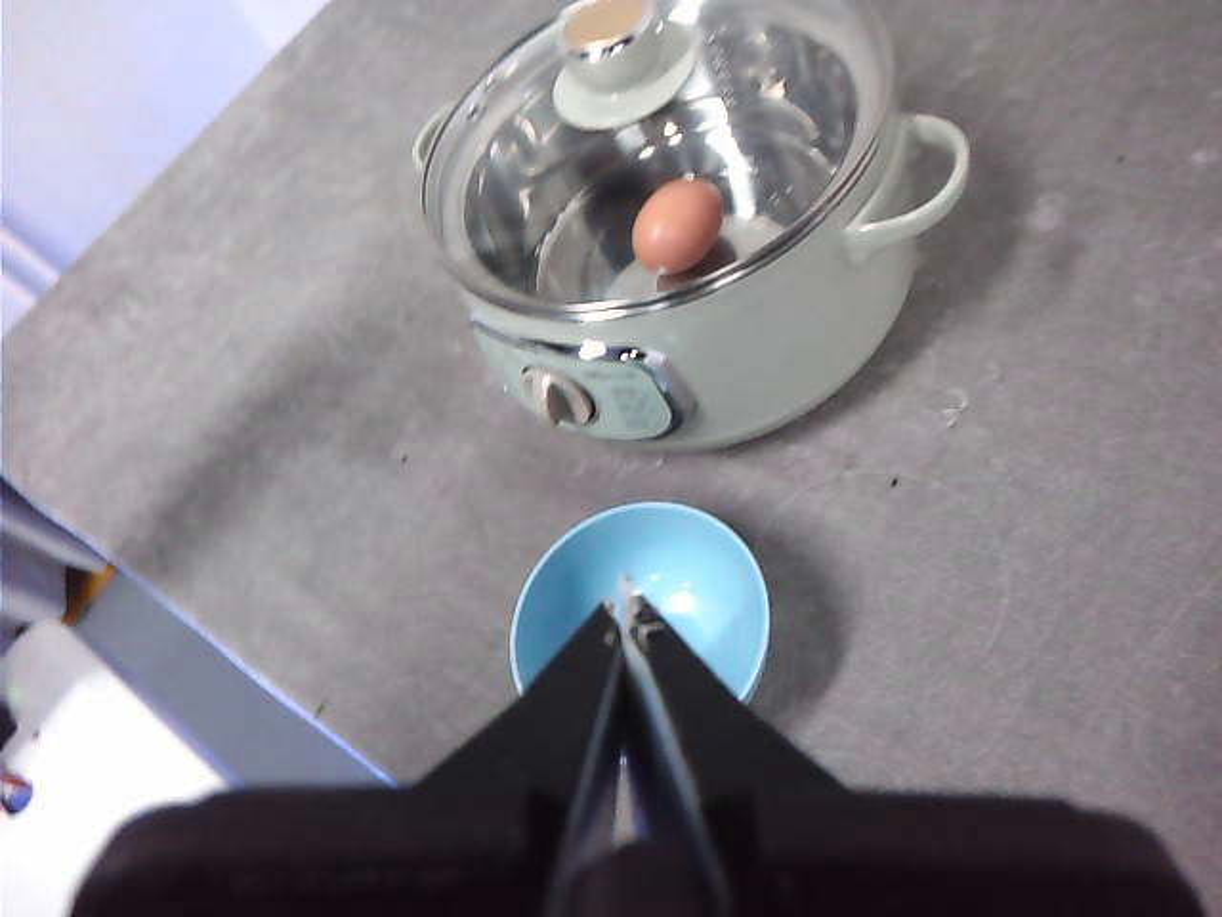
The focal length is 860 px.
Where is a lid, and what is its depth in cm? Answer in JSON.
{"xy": [800, 113], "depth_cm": 47.8}
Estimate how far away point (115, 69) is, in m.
1.356
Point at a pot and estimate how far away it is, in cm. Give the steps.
Position in the image: (764, 335)
Edges: (487, 354), (892, 56)
Size in the image = sqrt((892 - 487)^2 + (354 - 56)^2) = 503 px
Real size ≈ 23.4 cm
Distance = focal length * real size / size in the image = 860 * 23.4 / 503 = 40.0 cm
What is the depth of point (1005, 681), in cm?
37.3
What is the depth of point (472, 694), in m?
0.451
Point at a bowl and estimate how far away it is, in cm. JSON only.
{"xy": [661, 574], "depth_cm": 43.2}
